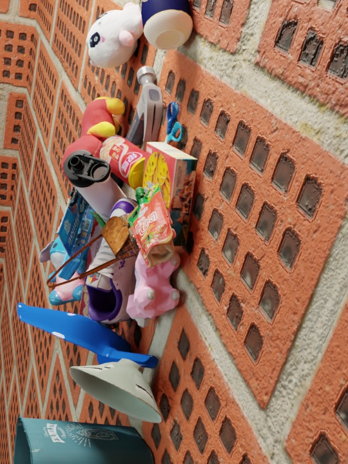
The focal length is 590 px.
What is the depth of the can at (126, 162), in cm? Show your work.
Edge pixels: (102, 143), (143, 173)
Real span parallel to the image plane ≈ 9.4 cm
Span in the image = √((143 - 102)² + (173 - 143)²) = 51 px
Depth = focal length × real span / span in the image = 590 × 9.4 / 51 = 108.7 cm
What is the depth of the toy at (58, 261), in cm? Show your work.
Edge pixels: (59, 235), (59, 305)
Real span parallel to the image plane ≈ 17.7 cm
Span in the image = 305 - 235 = 70 px
Depth = focal length × real span / span in the image = 590 × 17.7 / 70 = 149.2 cm
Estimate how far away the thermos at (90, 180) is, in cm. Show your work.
Edge pixels: (71, 153), (115, 203)
Real span parallel to the image plane ≈ 12.9 cm
Span in the image = √((115 - 71)² + (203 - 153)²) = 67 px
Depth = focal length × real span / span in the image = 590 × 12.9 / 67 = 113.6 cm
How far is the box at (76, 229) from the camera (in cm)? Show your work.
Edge pixels: (80, 194), (64, 279)
Real span parallel to the image plane ≈ 19.9 cm
Span in the image = √((80 - 64)² + (279 - 194)²) = 86 px
Depth = focal length × real span / span in the image = 590 × 19.9 / 86 = 136.5 cm
